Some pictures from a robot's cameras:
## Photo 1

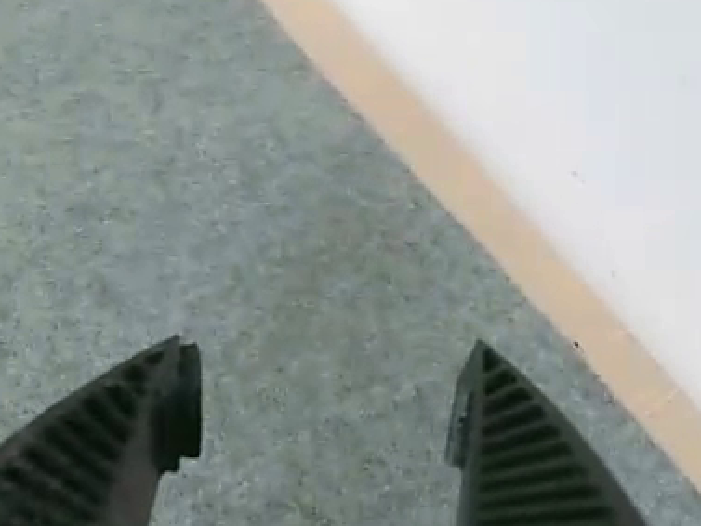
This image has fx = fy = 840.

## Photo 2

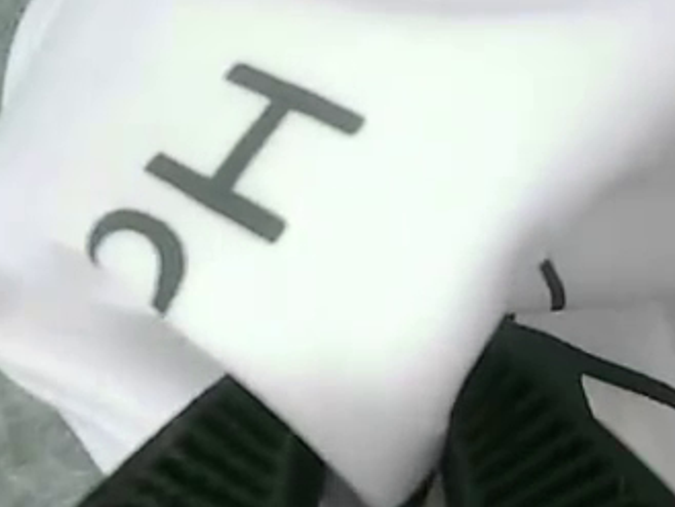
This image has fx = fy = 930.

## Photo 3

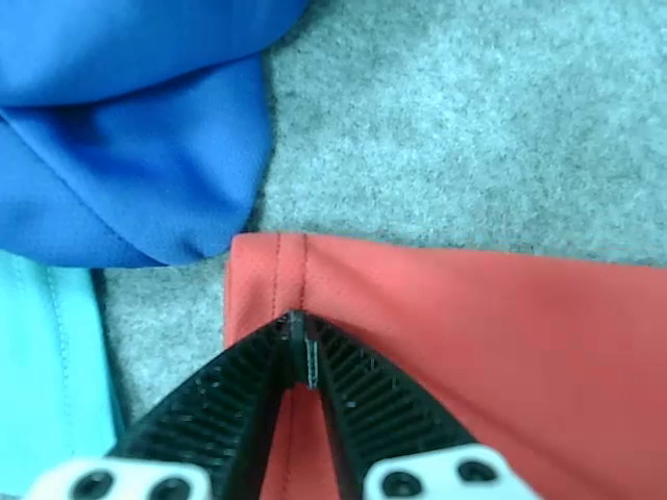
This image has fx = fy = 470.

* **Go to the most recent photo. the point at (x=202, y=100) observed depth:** 13.2 cm.
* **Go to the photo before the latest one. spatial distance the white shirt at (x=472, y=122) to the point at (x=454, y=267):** 1.8 cm.
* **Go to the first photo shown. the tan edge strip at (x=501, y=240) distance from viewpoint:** 42.5 cm.
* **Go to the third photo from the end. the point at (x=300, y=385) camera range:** 35.3 cm.
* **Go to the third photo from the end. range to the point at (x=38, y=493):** 9.2 cm.
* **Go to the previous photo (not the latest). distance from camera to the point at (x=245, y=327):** 11.1 cm.
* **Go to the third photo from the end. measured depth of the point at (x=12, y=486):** 9.2 cm.
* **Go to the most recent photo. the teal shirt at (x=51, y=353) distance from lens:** 12.4 cm.
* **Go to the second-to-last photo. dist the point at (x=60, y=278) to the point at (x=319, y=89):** 4.2 cm.
